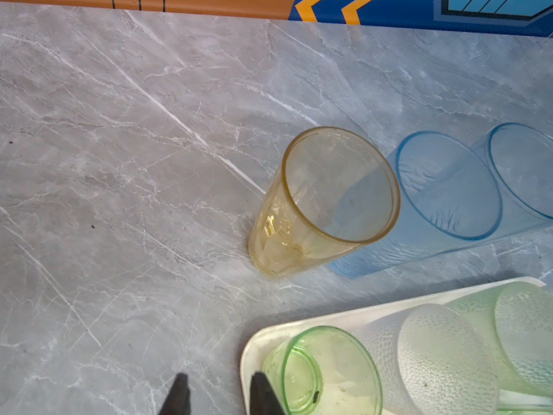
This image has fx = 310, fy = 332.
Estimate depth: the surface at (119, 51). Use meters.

Close to 0.373 m.

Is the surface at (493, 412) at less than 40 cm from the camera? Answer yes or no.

Yes

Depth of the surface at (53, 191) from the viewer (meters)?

Close to 0.278 m.

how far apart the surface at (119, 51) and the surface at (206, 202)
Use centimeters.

They're about 22.6 cm apart.

